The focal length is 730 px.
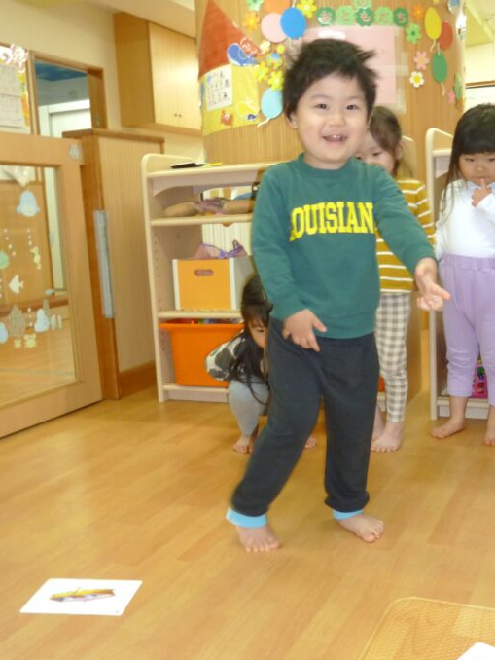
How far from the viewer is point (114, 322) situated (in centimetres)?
338

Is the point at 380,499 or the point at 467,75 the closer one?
the point at 380,499

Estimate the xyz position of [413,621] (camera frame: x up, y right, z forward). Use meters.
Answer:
(-0.56, 0.32, 1.40)

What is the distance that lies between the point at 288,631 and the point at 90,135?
2.46 metres

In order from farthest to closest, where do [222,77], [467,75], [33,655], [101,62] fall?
[467,75]
[101,62]
[222,77]
[33,655]

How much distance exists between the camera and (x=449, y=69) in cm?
387

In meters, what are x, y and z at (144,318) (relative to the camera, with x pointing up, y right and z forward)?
(0.05, -0.50, 3.62)

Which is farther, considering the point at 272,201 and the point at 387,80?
the point at 387,80

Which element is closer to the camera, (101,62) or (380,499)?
(380,499)

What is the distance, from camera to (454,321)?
255 centimetres

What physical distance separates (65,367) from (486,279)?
183 cm

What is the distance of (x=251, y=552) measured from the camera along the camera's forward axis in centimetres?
177

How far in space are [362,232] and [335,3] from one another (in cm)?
232

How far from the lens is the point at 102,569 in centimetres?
173

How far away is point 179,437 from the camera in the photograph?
2777 millimetres

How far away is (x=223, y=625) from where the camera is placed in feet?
4.75

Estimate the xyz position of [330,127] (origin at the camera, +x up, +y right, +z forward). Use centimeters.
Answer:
(43, 18, 157)

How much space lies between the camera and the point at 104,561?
1772mm

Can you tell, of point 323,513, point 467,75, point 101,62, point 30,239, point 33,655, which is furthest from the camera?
point 467,75

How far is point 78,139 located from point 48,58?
9.09ft

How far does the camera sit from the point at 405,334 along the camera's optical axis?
250 cm

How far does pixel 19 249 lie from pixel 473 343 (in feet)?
5.92

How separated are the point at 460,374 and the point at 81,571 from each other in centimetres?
150
